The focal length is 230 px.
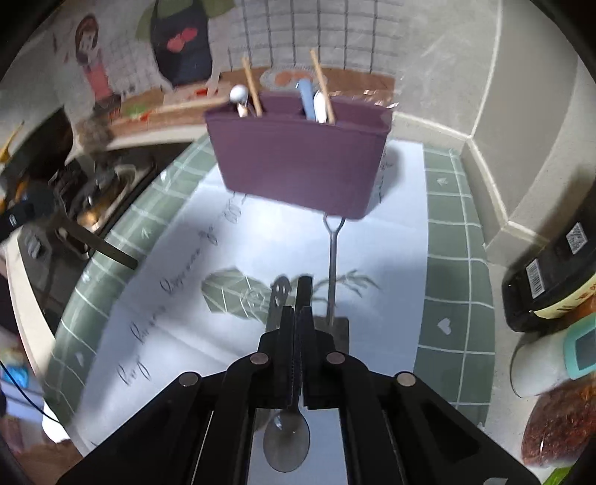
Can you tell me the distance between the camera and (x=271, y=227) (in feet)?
0.80

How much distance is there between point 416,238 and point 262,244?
0.17 metres

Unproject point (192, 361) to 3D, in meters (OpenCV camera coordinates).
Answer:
(-0.091, 0.094, 0.168)

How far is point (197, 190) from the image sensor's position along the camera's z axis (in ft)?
0.94

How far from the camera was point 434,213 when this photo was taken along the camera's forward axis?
237 mm

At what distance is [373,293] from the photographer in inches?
7.77

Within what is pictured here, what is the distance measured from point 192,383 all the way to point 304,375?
38 millimetres

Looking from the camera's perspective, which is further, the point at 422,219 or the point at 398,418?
the point at 422,219

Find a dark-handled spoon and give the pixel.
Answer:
(286, 444)

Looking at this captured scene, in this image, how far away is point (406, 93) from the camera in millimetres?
263

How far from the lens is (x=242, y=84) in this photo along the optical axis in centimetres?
33.3

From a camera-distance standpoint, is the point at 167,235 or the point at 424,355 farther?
the point at 167,235

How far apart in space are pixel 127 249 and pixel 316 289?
0.24 metres

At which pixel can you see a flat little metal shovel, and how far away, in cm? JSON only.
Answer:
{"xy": [332, 261], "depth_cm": 21.8}

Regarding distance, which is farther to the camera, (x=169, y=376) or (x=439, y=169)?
(x=439, y=169)

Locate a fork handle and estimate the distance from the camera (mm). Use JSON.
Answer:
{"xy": [278, 294], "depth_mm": 203}

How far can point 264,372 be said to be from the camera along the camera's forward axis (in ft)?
0.23

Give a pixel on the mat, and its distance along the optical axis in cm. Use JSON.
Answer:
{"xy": [457, 320], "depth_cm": 16.7}

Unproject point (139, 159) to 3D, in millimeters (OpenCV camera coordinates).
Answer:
(-269, -160, 299)

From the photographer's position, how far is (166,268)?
0.22 m

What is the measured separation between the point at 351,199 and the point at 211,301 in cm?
16.8
